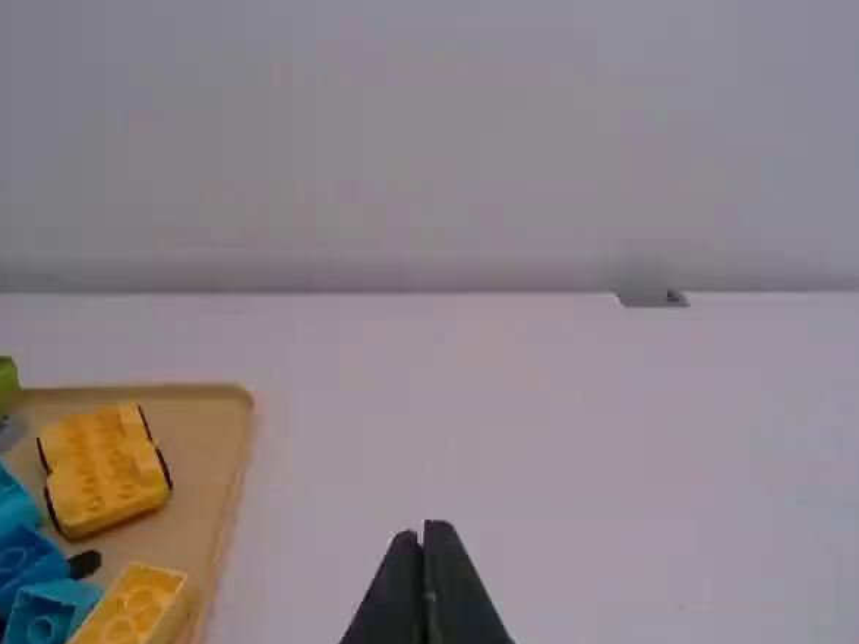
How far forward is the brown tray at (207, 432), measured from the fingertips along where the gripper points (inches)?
Roughly 10.0 in
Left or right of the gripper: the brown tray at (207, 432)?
Left
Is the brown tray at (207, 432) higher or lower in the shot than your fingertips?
Higher
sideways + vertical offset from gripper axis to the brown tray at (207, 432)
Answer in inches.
5.8 in left / 5.9 in down
